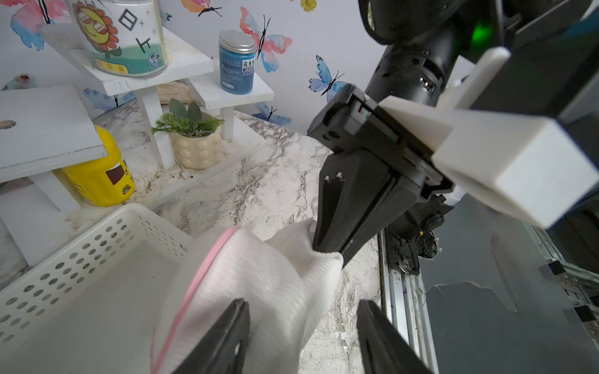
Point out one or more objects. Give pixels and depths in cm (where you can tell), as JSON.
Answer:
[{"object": "laundry bag", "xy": [259, 275]}, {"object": "basket", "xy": [81, 259], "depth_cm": 27.6}]

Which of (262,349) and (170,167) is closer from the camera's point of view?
(262,349)

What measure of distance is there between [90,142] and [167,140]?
147mm

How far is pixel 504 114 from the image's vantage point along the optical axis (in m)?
0.066

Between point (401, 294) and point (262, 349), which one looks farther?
point (401, 294)

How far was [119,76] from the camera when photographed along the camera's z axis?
0.808 ft

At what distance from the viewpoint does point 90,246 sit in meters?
0.279

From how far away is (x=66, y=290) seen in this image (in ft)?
0.899

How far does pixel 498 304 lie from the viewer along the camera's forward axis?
0.477 meters

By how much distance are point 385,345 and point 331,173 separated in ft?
0.333

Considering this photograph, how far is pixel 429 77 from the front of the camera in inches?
5.55

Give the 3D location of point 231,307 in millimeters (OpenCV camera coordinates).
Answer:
(-28, 43, 83)

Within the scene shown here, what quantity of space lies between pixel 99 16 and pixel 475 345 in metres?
0.722

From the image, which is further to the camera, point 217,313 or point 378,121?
point 378,121

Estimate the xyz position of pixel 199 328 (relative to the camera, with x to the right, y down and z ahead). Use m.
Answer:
(-0.042, 0.053, 0.086)

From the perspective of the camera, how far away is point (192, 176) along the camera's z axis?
45.3 centimetres

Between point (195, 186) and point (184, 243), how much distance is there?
177mm

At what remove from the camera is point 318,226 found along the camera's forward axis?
149 mm
